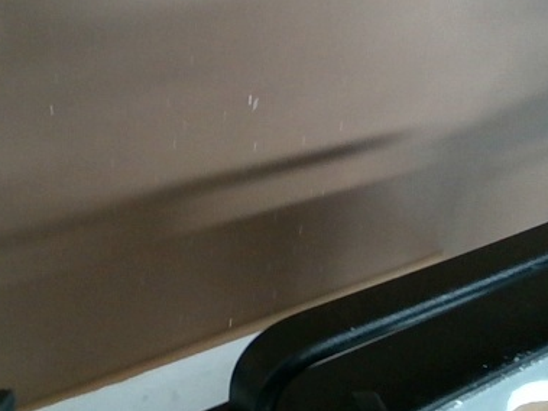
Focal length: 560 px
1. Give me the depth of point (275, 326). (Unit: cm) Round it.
17 centimeters from the camera.
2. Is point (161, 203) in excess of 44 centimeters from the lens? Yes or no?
no
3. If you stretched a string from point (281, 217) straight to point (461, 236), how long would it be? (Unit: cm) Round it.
I get 18 centimeters.
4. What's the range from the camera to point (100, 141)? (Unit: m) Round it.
Its depth is about 0.25 meters.
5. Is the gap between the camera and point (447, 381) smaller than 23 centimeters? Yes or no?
yes
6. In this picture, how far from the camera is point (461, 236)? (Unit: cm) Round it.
About 45 centimeters.
